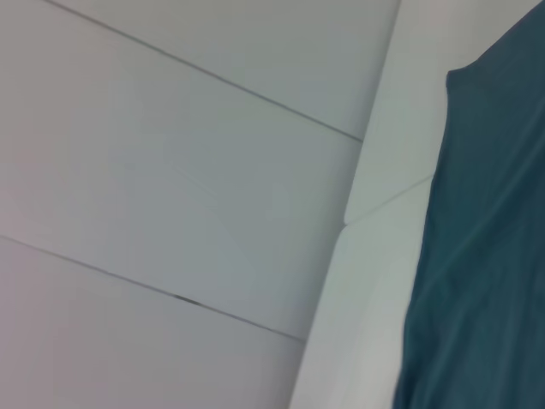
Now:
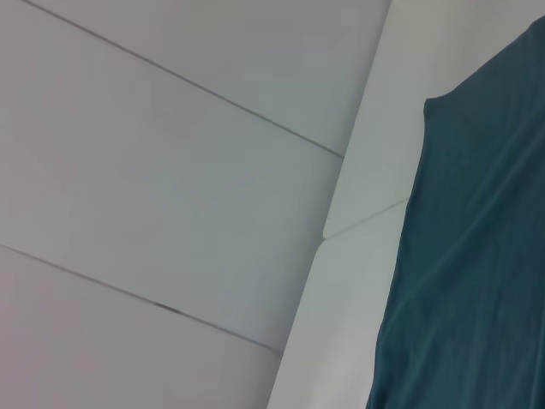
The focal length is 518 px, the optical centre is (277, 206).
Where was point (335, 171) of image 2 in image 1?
[354, 156]
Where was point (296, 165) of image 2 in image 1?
[314, 151]
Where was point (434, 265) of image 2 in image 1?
[463, 240]
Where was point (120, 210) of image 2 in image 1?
[136, 201]
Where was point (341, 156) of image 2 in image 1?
[360, 140]
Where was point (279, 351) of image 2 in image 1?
[303, 341]
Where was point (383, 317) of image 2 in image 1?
[410, 298]
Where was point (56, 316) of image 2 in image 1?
[75, 310]
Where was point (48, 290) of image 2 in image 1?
[67, 283]
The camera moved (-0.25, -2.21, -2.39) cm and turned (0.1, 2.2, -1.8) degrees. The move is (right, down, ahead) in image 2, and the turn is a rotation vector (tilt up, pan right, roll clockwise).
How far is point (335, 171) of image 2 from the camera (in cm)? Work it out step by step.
Match in image 1: (354, 156)
Lens distortion: small
With the camera's turn undone = (354, 156) rotated by (-0.1, -2.2, 1.8) degrees = (335, 159)
Shift in y = 159 - 171 = -12 px
Pixels from centre = 159 - 206 = -47 px
Depth = (focal length × move down - pixels from centre × move ahead) / shift = (518 × (-2.21) - (-47) × (-2.39)) / (-12) = (-1144.78 - 112.33) / (-12) = -1257.11 / (-12) = 104.8 cm
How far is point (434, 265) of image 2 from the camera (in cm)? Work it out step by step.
Match in image 1: (463, 240)
Lens distortion: small
With the camera's turn undone = (463, 240) rotated by (-0.1, -2.2, 1.8) degrees = (440, 246)
Shift in y = 246 - 265 = -19 px
Pixels from centre = 246 - 206 = 40 px
Depth = (focal length × move down - pixels from centre × move ahead) / shift = (518 × (-2.21) - 40 × (-2.39)) / (-19) = (-1144.78 - (-95.6)) / (-19) = -1049.18 / (-19) = 55.2 cm
